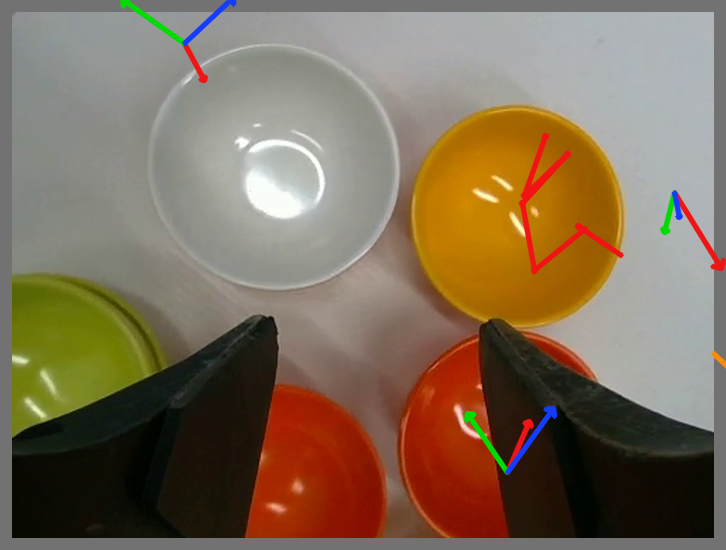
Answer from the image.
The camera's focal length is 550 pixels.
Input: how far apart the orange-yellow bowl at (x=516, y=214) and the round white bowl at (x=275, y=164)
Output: 13.5cm.
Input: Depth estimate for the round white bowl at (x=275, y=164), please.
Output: 30.3cm.
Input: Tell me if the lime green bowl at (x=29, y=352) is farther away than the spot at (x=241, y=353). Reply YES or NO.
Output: YES.
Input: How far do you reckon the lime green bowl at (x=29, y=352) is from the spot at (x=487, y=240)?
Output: 23.1cm.
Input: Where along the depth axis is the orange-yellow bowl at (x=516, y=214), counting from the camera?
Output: 30.1cm.
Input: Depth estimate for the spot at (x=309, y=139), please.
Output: 30.2cm.
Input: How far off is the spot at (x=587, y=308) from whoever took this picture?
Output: 32.6cm.
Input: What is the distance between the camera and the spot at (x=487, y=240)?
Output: 30.1cm.
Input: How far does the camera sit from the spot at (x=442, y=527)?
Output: 26.7cm.
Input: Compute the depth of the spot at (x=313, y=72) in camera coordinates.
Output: 27.4cm.
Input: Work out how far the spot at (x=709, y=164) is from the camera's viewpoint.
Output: 33.3cm.
